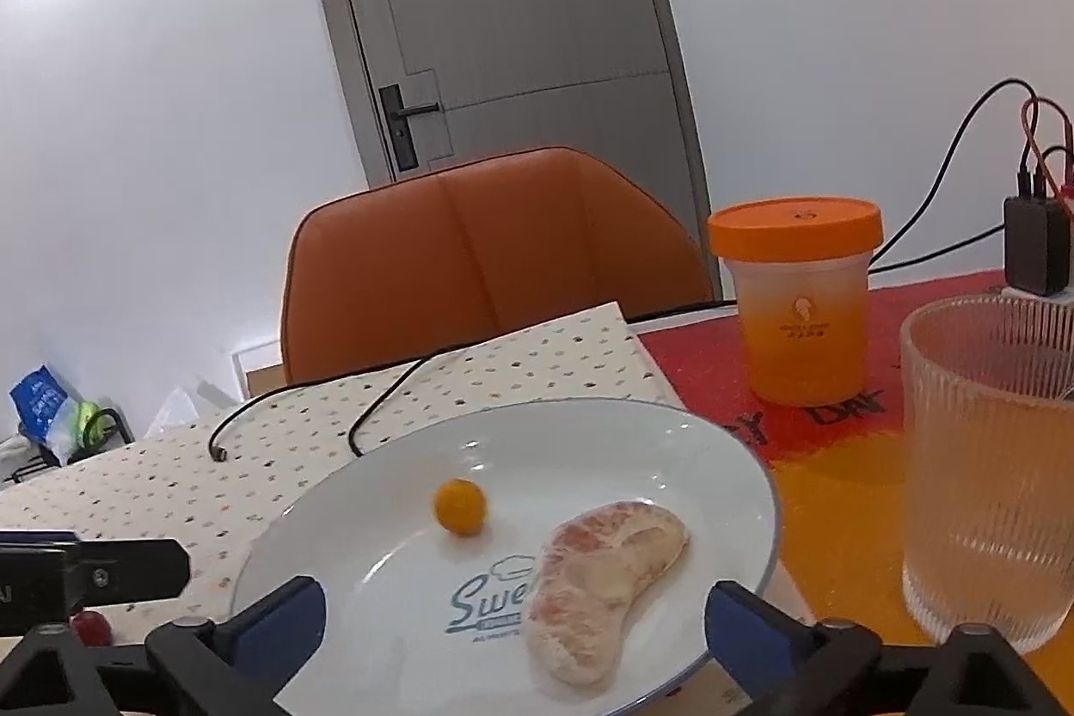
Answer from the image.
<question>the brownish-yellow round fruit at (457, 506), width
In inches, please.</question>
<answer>About 0.9 inches.</answer>
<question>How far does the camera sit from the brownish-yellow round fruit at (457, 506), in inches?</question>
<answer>About 11.1 inches.</answer>
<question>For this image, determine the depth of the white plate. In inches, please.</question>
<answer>About 8.7 inches.</answer>
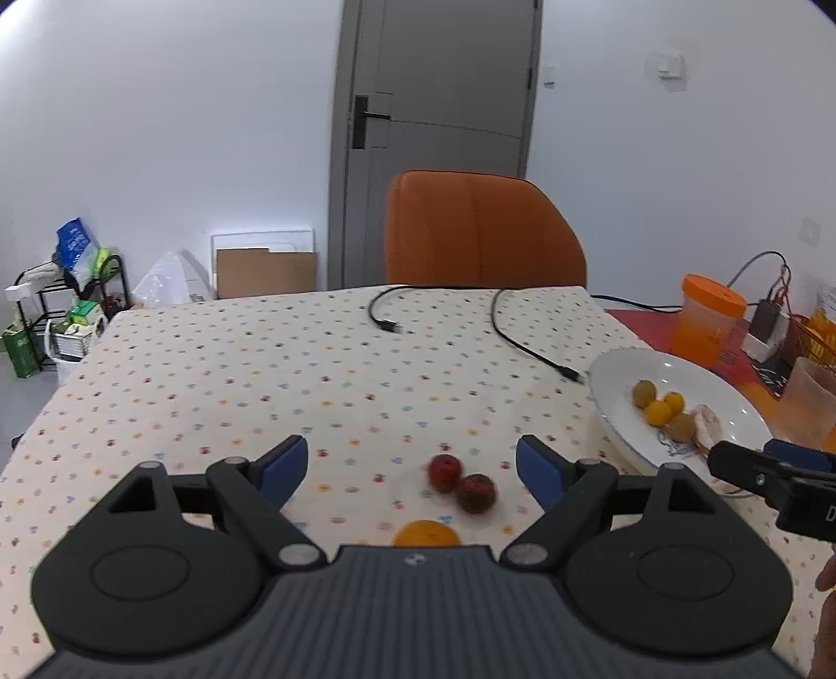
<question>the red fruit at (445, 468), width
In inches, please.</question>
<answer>About 0.9 inches.</answer>
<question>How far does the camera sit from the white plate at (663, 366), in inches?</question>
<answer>About 13.9 inches.</answer>
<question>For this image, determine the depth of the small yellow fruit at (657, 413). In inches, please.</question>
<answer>About 11.7 inches.</answer>
